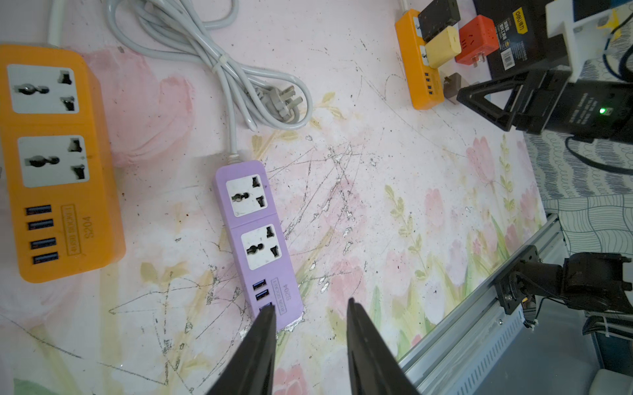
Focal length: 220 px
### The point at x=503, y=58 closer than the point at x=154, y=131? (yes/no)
No

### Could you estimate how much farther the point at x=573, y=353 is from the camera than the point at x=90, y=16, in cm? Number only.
35.9

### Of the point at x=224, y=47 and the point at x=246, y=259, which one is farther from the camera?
point at x=224, y=47

